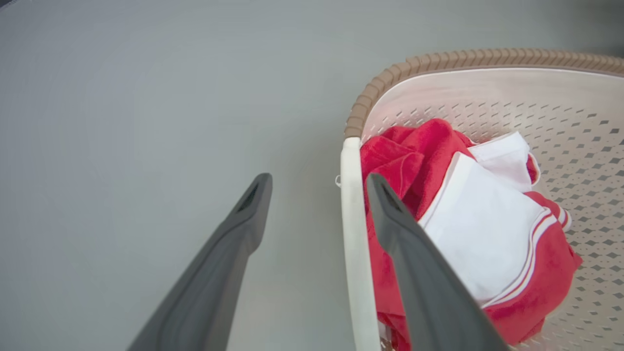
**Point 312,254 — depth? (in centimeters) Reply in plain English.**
Measured from the camera, point 312,254 is 24.4cm away.

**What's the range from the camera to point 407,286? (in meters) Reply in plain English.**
From the lens, point 407,286 is about 0.064m away.

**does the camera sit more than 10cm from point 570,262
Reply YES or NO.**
YES

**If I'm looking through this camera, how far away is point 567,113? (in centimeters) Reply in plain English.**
The depth of point 567,113 is 20.1cm.

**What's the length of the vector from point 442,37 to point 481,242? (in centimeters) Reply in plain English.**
Straight-line distance, point 442,37 to point 481,242: 29.4cm.

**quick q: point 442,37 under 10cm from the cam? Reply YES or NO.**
NO

